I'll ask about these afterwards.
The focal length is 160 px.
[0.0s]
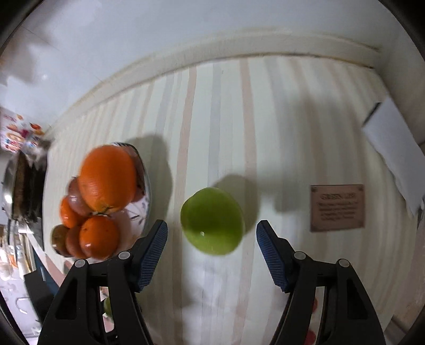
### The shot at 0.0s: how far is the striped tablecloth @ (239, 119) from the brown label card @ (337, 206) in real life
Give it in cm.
Approx. 15.4 cm

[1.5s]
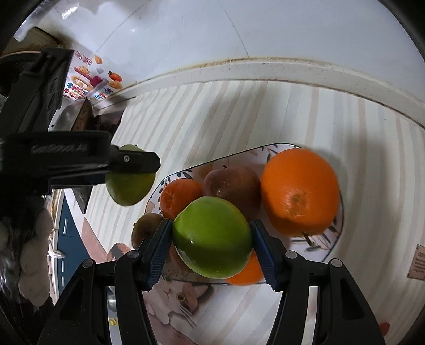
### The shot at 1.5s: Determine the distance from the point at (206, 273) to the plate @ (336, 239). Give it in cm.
Approx. 13.5 cm

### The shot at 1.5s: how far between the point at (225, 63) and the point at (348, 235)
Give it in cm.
Approx. 34.5 cm

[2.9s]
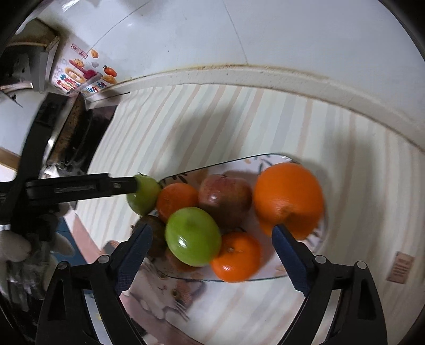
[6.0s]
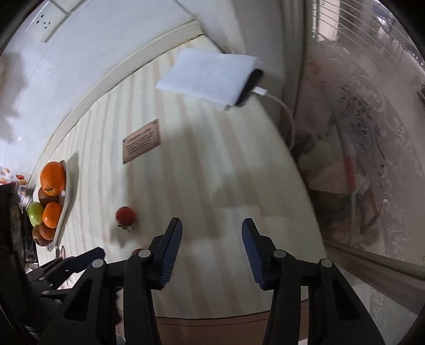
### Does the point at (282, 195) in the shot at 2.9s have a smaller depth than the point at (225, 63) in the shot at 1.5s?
Yep

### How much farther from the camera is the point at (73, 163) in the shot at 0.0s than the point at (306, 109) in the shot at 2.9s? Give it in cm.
7.7 cm

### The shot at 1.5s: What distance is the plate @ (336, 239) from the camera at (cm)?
Approx. 12.5 cm

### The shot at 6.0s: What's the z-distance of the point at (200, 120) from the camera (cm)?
Approx. 20.4 cm

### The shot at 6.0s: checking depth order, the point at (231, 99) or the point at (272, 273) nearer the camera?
The point at (272, 273)

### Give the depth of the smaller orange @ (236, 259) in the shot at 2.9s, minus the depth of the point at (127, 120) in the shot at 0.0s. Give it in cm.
-9.8 cm

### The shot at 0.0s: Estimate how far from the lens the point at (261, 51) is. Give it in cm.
Approx. 19.3 cm

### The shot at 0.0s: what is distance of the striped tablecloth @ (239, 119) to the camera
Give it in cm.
Approx. 18.9 cm

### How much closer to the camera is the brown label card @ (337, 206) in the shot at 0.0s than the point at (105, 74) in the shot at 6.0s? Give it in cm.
14.2 cm

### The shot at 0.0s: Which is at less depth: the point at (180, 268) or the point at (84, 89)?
The point at (180, 268)

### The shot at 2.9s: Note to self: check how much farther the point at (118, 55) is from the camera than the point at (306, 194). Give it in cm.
Approx. 16.3 cm

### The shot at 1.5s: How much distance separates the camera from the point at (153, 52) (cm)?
Approx. 27.6 cm

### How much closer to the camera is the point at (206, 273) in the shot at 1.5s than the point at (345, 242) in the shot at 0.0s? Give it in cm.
3.5 cm

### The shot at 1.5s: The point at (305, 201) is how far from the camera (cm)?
Approx. 10.9 cm

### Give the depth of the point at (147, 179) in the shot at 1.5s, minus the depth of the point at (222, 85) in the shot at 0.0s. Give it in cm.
-5.7 cm

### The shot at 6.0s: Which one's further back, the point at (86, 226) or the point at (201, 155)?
The point at (86, 226)

